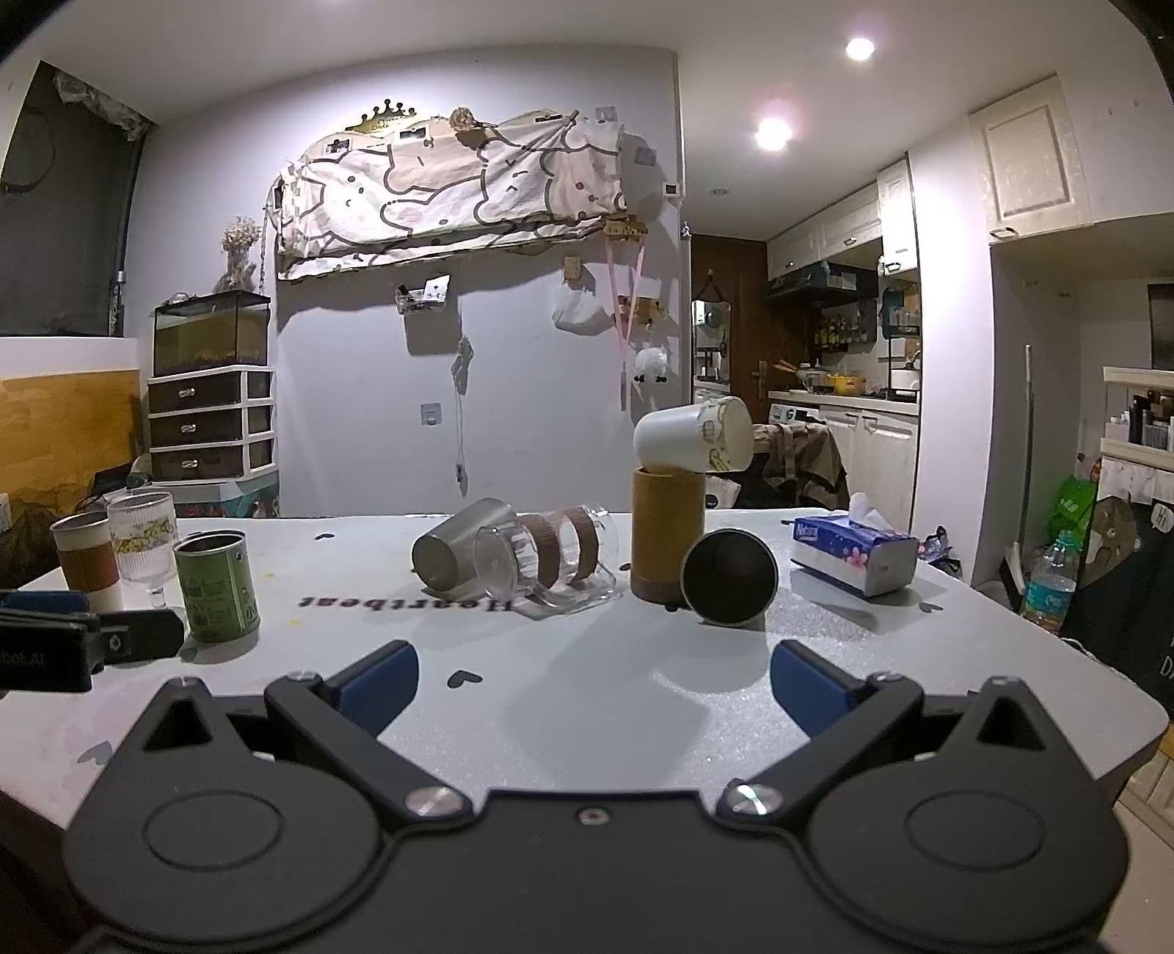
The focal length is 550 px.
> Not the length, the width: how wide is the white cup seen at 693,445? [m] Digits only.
0.059
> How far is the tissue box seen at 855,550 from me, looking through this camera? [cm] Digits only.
48.7
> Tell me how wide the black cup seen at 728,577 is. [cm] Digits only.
8.2
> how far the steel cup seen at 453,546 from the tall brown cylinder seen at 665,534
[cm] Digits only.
19.8
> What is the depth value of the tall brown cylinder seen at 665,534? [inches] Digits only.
19.3
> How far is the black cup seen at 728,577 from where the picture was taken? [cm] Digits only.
44.5
